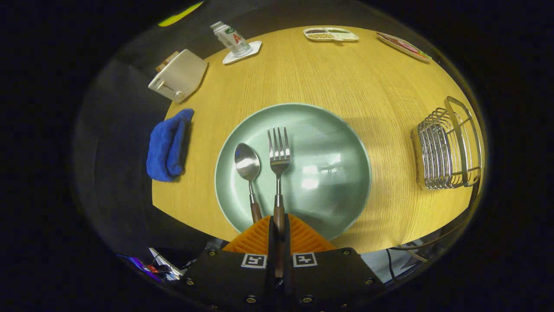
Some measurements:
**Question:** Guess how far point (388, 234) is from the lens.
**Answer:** 14.6 cm

